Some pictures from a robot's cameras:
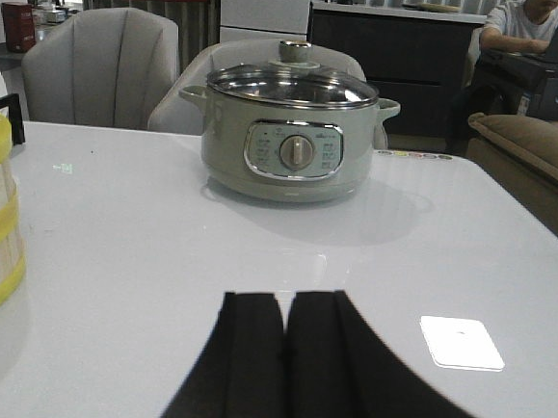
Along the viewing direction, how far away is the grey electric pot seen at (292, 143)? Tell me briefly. About 0.561 metres.
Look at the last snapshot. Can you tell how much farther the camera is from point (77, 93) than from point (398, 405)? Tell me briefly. Just about 1.412 metres.
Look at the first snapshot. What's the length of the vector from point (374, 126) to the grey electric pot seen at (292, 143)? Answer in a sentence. It's about 0.139 metres.
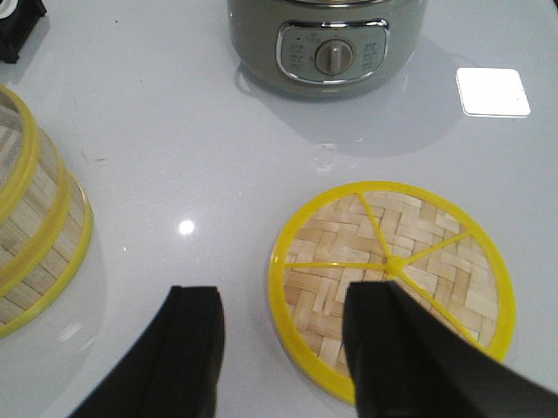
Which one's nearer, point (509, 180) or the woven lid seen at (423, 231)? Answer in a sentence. That's the woven lid seen at (423, 231).
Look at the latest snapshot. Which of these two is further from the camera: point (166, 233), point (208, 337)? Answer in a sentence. Point (166, 233) is more distant.
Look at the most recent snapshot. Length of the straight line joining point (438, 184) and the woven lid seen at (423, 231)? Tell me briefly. Close to 0.089 metres.
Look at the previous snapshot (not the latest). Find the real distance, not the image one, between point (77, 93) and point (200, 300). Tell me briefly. 1.276 metres
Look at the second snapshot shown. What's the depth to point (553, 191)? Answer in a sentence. I'd say 0.469 metres.
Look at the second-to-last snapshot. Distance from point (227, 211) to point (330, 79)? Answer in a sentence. They're about 0.224 metres apart.
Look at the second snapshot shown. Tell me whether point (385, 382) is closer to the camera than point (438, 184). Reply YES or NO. YES.
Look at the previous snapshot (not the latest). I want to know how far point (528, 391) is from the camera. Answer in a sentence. It's 0.363 metres away.
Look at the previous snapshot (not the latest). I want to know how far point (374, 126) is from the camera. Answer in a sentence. It's roughly 0.637 metres from the lens.
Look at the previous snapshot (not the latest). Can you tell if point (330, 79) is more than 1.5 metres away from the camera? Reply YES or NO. NO.
